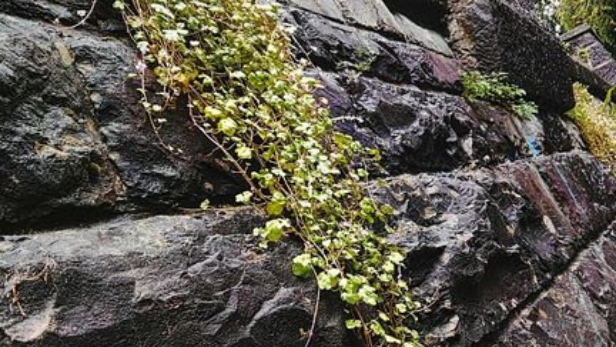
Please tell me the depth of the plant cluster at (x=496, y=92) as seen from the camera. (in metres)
2.6 meters
